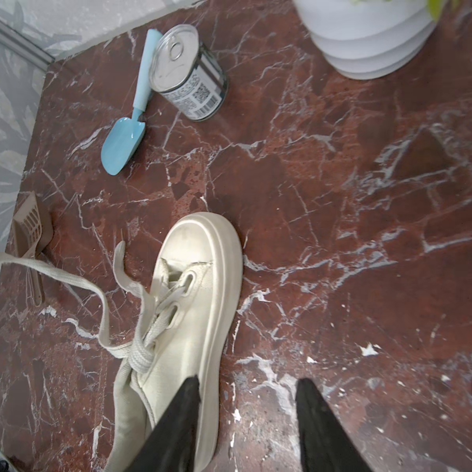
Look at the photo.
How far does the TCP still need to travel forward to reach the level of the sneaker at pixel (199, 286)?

About 14.4 cm, forward only.

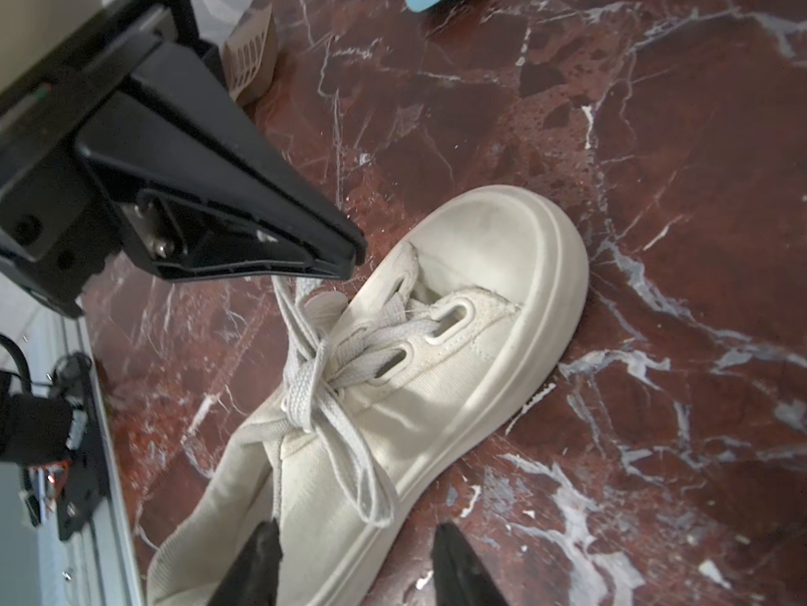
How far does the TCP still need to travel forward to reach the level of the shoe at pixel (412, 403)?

About 7.6 cm, forward only.

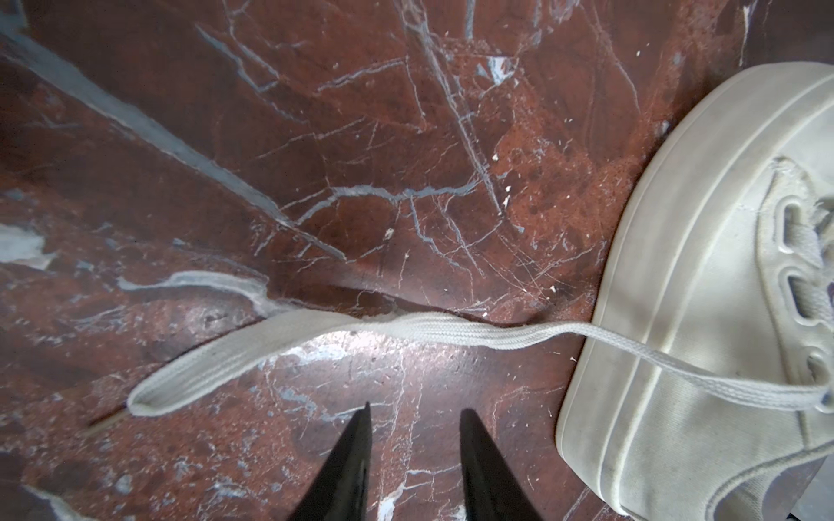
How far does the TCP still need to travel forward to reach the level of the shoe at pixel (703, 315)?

About 5.2 cm, forward only.

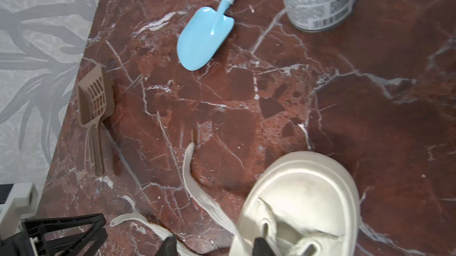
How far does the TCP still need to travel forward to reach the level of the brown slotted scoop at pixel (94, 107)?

About 31.3 cm, forward only.

